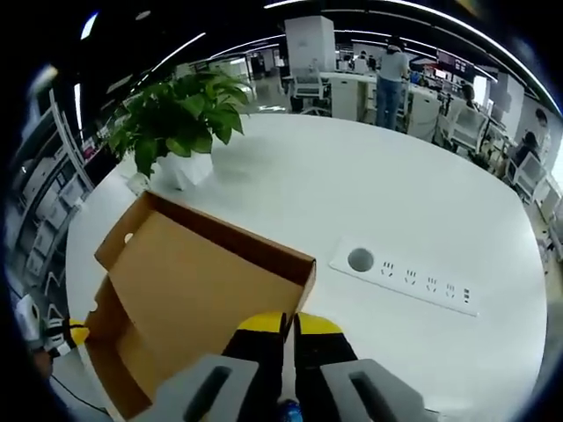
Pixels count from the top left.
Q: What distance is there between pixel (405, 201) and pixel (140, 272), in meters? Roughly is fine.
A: 0.49
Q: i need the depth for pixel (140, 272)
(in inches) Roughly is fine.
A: 7
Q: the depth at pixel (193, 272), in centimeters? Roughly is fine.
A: 18
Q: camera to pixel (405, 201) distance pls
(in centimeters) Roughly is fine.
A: 34
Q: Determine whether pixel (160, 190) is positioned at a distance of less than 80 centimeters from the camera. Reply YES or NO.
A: YES
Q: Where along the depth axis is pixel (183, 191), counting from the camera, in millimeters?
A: 444
